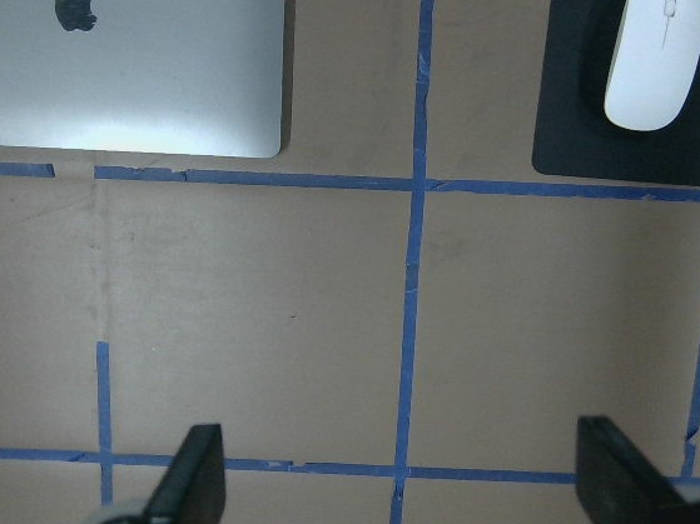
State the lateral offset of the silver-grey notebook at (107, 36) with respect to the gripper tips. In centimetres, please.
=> Estimate: 19.3 cm to the left.
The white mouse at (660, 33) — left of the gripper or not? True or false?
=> False.
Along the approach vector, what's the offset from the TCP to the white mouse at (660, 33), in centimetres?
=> Approx. 26.5 cm.
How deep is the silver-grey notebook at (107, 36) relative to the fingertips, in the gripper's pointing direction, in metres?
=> Roughly 0.286 m.
